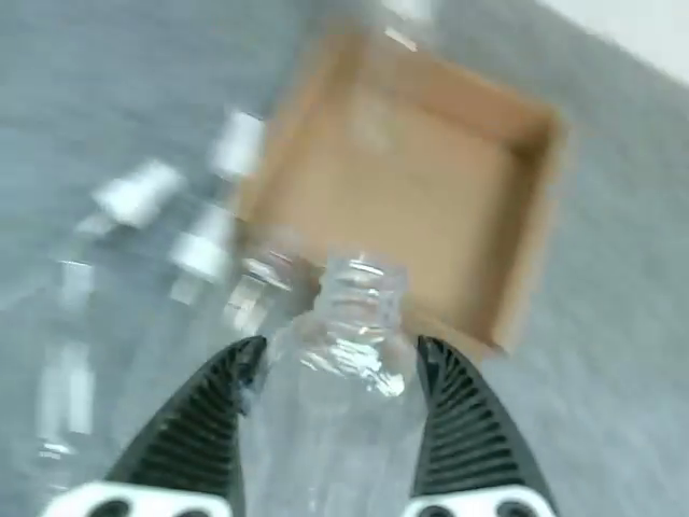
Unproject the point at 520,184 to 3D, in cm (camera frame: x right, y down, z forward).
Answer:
(10.6, -4.8, 31.4)

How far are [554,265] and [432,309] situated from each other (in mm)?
88

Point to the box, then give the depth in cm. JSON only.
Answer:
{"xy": [430, 205], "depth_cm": 30.5}

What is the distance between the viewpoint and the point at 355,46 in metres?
0.309

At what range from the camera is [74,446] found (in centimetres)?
23.6

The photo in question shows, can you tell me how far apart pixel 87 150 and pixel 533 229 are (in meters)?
0.262

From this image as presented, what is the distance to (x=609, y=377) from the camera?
28.4 centimetres

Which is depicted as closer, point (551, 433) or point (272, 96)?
point (551, 433)

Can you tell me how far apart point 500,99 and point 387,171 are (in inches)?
3.21

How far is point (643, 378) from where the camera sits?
286mm

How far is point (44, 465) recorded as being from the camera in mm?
232

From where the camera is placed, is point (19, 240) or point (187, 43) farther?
point (187, 43)

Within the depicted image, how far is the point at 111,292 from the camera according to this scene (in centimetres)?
26.4

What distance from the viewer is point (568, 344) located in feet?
0.944

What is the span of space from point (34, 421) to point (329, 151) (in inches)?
8.54

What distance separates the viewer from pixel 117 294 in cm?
26.4

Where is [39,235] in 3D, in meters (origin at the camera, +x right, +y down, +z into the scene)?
(-0.176, -0.013, 0.269)

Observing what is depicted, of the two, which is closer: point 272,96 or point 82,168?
point 82,168
